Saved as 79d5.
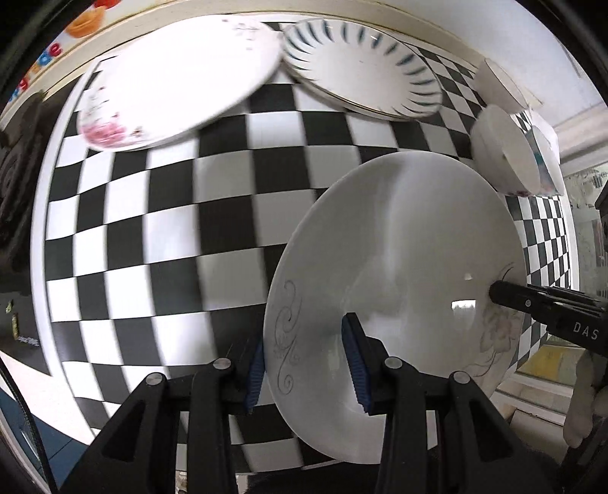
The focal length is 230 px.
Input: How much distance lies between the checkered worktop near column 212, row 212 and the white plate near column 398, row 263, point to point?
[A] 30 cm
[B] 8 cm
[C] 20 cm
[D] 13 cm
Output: [D] 13 cm
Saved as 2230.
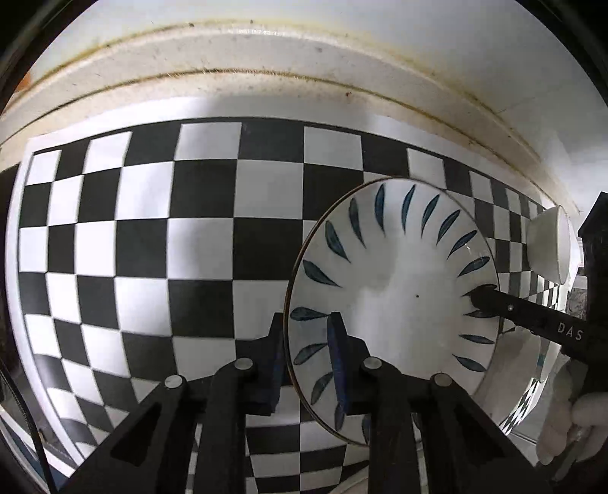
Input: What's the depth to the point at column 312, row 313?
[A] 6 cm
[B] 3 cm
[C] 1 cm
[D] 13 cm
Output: [D] 13 cm
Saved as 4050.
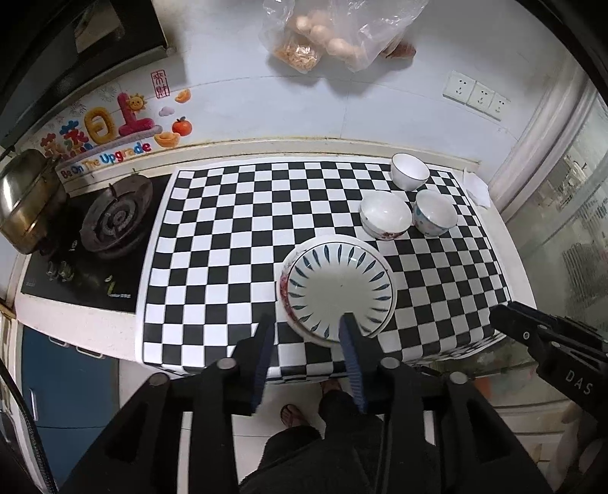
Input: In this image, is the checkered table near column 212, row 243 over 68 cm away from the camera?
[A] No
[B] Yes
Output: [A] No
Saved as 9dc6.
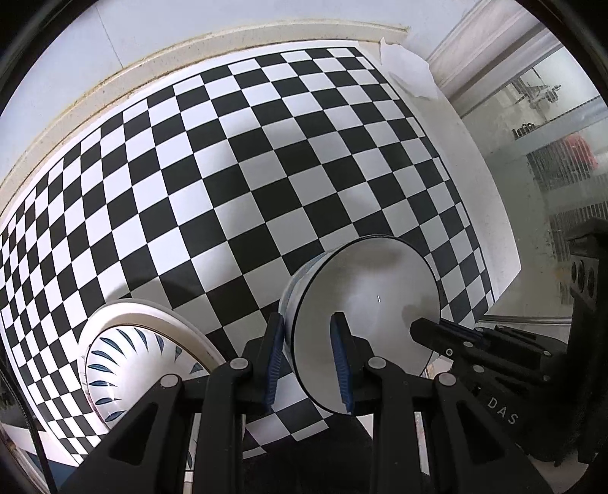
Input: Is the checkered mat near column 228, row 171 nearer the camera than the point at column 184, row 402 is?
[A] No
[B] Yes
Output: [A] No
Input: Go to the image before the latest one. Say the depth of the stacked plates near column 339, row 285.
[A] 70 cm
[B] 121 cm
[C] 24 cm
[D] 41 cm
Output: [D] 41 cm
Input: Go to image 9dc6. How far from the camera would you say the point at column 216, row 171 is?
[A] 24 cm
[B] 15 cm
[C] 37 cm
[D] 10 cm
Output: [A] 24 cm
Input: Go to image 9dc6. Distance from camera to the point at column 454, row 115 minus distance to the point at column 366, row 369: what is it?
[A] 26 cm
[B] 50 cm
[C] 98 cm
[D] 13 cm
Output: [A] 26 cm
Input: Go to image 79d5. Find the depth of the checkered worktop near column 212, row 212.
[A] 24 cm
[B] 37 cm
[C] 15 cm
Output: [C] 15 cm
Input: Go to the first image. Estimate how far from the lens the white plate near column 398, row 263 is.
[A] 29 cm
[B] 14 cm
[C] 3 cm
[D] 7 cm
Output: [B] 14 cm
